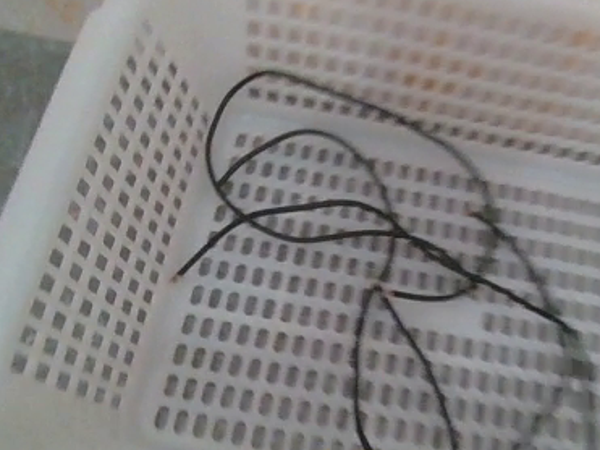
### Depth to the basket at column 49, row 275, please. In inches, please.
approximately 9.8 in

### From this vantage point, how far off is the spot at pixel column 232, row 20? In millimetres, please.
approximately 328 mm

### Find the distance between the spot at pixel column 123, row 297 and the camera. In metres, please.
approximately 0.295 m

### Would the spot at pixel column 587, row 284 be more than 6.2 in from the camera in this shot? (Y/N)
Y

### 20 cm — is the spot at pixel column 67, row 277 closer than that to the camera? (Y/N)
N

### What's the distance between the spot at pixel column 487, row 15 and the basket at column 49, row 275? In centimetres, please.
approximately 22.4 cm

